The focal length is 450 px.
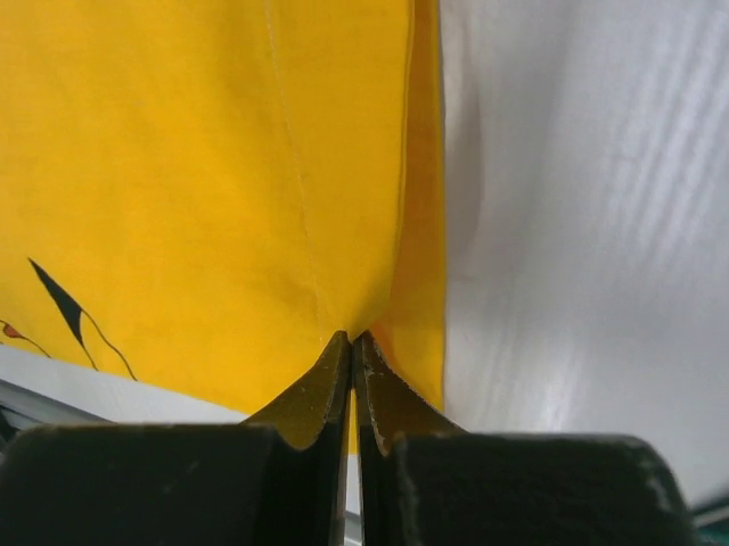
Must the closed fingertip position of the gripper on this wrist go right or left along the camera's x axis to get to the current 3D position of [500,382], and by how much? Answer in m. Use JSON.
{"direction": "right", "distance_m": 0.052}

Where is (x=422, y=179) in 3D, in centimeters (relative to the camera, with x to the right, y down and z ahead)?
(1.7, -2.8, 12.8)

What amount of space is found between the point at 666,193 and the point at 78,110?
0.633 ft

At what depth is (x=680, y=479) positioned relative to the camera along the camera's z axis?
153 mm

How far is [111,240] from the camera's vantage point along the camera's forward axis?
19.9 cm

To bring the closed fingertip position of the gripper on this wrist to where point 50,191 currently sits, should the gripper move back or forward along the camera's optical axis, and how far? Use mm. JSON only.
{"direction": "forward", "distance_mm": 45}

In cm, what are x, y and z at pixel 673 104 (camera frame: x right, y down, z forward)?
(6.8, -3.8, 9.8)

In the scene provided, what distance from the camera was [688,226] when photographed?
10.9 cm

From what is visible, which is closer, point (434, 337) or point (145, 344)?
point (434, 337)

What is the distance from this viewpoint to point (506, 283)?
13.7 centimetres

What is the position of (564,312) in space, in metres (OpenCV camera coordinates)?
(0.060, 0.011, 0.134)

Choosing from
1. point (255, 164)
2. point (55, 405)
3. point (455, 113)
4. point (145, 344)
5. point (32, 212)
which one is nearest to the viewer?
point (455, 113)

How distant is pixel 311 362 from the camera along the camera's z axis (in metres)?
0.193

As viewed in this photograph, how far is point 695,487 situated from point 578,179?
122 mm

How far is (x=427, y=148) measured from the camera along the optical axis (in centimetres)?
12.3

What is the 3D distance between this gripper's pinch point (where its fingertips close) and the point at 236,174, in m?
0.069

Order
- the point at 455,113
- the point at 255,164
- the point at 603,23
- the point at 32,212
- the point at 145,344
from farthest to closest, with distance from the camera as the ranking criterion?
the point at 145,344
the point at 32,212
the point at 255,164
the point at 455,113
the point at 603,23

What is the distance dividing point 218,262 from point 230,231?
0.018m

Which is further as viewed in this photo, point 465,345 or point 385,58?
point 465,345

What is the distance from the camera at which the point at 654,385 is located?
0.446 ft

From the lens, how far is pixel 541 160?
0.373 feet

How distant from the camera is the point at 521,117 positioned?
11.0cm

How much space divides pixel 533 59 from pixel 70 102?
0.160 metres

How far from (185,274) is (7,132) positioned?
91mm

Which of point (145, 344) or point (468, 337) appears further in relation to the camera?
point (145, 344)

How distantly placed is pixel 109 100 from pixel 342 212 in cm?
9.5

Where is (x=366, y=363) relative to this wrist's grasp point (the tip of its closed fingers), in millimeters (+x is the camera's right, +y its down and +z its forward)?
(4, 1, -38)
